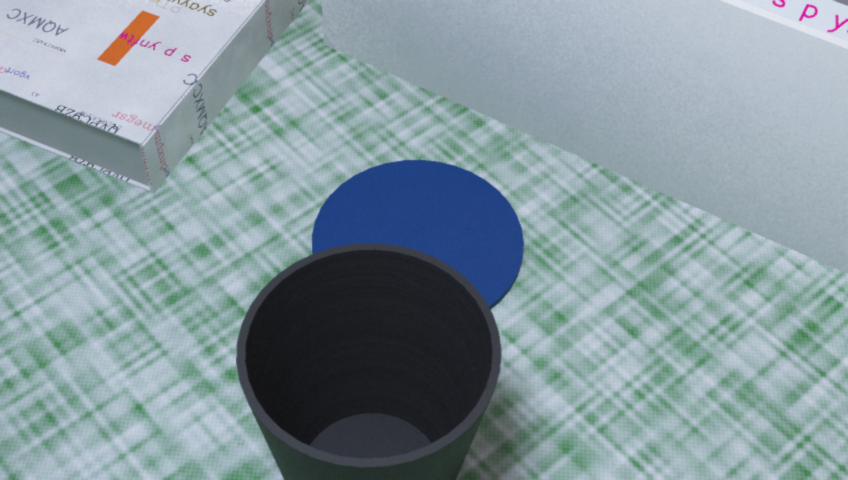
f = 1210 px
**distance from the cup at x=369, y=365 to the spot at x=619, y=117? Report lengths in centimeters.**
17.5

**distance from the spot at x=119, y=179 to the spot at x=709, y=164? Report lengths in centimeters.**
27.5

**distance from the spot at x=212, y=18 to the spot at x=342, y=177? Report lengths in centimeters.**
10.3

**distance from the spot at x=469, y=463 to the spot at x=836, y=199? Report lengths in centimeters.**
19.7

